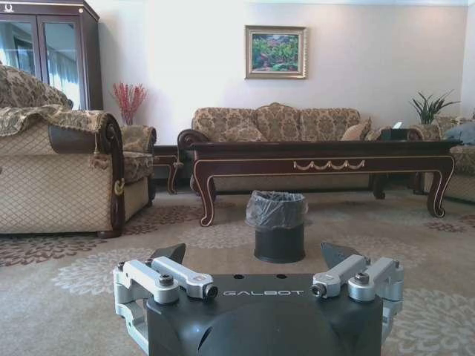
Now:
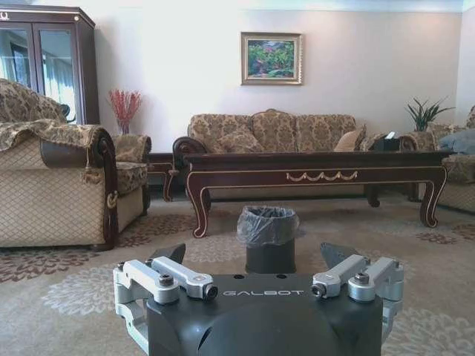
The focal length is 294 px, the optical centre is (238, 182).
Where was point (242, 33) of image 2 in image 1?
[246, 27]
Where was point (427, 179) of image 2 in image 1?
[435, 168]
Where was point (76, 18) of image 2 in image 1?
[80, 10]
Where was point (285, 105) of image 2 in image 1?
[289, 99]
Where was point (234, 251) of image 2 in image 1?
[242, 238]
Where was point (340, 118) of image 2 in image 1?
[344, 112]
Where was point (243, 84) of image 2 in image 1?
[247, 78]
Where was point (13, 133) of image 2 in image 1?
[22, 117]
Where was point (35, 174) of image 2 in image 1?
[42, 160]
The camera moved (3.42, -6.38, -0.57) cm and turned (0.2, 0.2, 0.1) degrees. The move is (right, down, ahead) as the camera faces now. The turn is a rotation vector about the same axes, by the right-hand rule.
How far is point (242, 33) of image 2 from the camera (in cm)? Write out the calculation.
Same point in image 1: (246, 27)
Lens distortion: small
Corrected for the turn = (246, 27) rotated by (-0.2, -0.2, -0.1) degrees = (245, 28)
Disparity in y = 28 − 33 = -5 px, too small to triangulate
Depth ≈ 366.2 cm
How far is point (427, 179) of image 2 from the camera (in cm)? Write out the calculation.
Same point in image 1: (435, 168)
Lens distortion: small
Corrected for the turn = (435, 168) rotated by (-0.2, -0.2, -0.1) degrees = (433, 169)
Disparity in y = 169 − 179 = -10 px
Pixels from centre = 169 − 182 = -13 px
Depth = (focal length × move down − pixels from centre × move ahead) / disparity = (294 × (-6.38) − (-13) × (-0.57)) / (-10) = (-1875.72 − 7.41) / (-10) = -1883.13 / (-10) = 188.3 cm
